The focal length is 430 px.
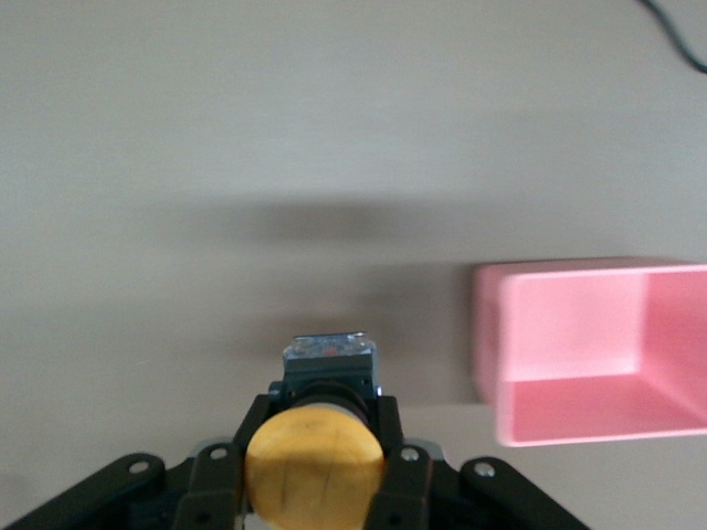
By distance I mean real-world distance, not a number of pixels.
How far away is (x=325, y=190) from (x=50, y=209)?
187mm

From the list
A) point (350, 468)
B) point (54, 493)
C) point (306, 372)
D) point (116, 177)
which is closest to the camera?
point (350, 468)

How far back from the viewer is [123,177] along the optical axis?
28.7 cm

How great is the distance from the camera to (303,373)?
0.16 m

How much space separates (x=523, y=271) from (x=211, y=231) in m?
0.21

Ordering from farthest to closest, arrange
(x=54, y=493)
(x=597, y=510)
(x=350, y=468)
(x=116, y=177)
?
(x=597, y=510)
(x=54, y=493)
(x=116, y=177)
(x=350, y=468)

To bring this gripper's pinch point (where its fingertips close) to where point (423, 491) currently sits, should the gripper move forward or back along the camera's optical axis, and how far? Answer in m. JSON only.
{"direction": "back", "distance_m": 0.064}

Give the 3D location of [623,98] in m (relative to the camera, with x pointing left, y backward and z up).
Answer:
(-0.189, -0.299, 0.119)

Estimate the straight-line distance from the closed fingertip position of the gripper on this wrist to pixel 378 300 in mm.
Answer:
156

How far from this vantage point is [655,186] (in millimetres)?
311

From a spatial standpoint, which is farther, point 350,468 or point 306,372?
point 306,372

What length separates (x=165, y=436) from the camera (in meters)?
0.32

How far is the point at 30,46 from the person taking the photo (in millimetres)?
271

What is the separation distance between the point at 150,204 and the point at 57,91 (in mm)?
91

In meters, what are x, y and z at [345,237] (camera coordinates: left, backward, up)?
(0.008, -0.304, 0.020)

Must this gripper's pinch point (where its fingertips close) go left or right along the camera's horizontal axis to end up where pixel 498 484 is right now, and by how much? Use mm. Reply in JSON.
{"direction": "right", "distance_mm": 45}

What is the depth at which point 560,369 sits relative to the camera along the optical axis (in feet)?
1.09

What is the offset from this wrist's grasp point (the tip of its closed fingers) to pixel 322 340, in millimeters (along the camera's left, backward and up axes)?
(4, -16, 29)

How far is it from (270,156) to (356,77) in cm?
7.8

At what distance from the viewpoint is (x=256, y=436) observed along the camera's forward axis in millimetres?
118

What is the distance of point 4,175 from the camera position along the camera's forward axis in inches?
11.11

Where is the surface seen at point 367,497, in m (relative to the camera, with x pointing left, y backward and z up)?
(-0.003, -0.112, -0.061)

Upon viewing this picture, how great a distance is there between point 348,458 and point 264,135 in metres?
0.23

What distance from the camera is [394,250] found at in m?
0.31

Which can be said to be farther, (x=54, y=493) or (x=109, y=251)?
(x=54, y=493)

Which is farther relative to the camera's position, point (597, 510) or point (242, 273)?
point (597, 510)

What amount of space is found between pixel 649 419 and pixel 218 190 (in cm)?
32.9
